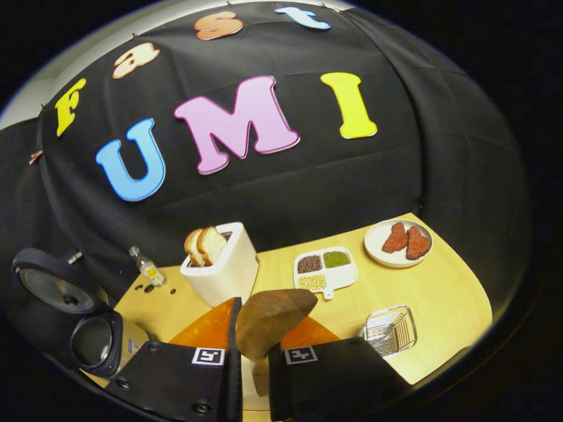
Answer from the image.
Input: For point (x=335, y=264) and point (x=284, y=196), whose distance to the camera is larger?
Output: point (x=284, y=196)
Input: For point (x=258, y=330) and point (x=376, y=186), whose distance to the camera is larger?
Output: point (x=376, y=186)
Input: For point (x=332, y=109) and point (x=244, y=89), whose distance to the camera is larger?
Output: point (x=332, y=109)
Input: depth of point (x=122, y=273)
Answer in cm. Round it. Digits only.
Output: 63
